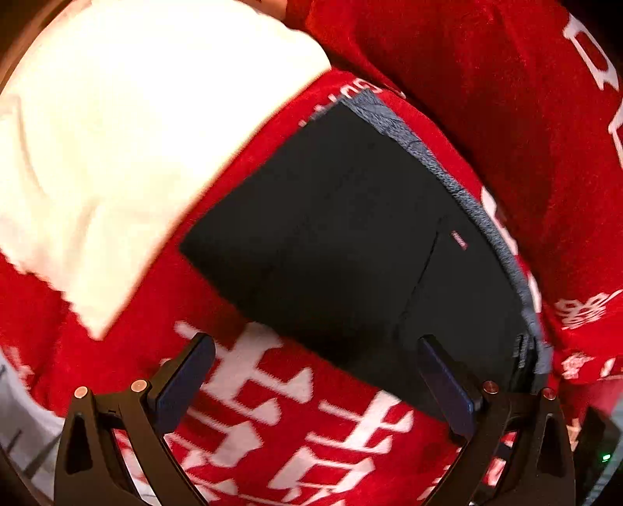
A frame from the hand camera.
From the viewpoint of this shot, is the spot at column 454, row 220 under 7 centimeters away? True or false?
false
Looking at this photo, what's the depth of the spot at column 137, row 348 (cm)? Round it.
around 11 centimeters
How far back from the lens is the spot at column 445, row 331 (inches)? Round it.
around 7 inches
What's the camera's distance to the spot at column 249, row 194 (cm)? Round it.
around 13 centimeters
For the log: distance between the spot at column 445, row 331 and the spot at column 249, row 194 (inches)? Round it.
around 7 inches
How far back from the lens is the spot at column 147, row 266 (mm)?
around 115 millimeters
